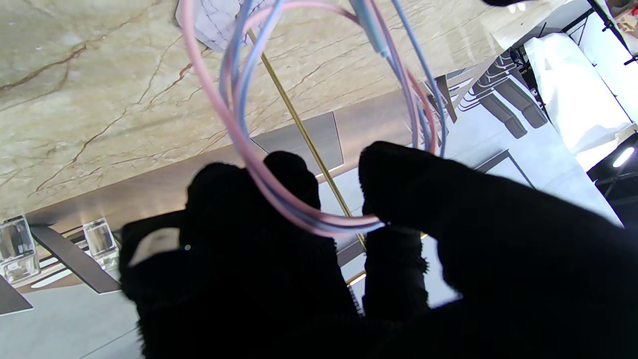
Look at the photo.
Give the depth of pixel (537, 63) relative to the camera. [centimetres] I'd say 360.6 cm.
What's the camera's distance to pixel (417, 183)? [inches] Looks like 2.8 in.
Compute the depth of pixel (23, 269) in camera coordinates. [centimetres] Estimated at 39.4 cm.
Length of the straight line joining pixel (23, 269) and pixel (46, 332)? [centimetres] Around 10.0 cm, point to point.
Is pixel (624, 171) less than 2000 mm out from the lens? no
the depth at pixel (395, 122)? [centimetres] Maybe 74.0 cm.
